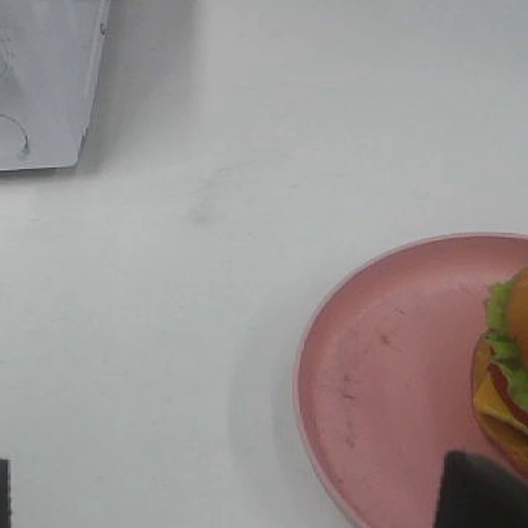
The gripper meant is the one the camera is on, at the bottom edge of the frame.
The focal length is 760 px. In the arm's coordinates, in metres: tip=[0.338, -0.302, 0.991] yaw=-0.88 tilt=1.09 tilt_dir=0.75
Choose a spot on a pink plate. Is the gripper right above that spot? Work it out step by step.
Pink plate: at (390, 388)
Going straight down, the gripper lands: below the image
Gap right in the image: about 0.073 m
Gap up in the image: about 0.177 m
Image right, in the arm's axes = (cos(yaw), sin(yaw)) = (cos(-0.88), sin(-0.88)) = (0.637, -0.771)
Image up, in the arm's axes = (-sin(yaw), cos(yaw)) = (0.771, 0.637)
Move = gap right * image right + gap up * image up = 0.073 * (0.637, -0.771) + 0.177 * (0.771, 0.637) = (0.183, 0.056) m
Target = tip + move = (0.338, -0.302) + (0.183, 0.056) = (0.521, -0.246) m
Distance to move = sqrt(0.183^2 + 0.056^2) = 0.191 m
Lined up (within 0.02 m)? 0.191 >= 0.02, so no
